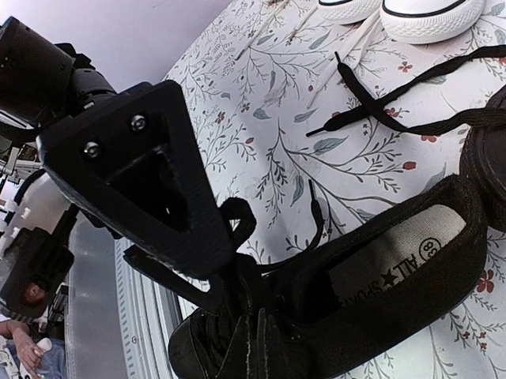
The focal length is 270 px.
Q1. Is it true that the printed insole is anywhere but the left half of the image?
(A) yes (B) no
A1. A

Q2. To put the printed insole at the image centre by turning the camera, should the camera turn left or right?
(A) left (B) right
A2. B

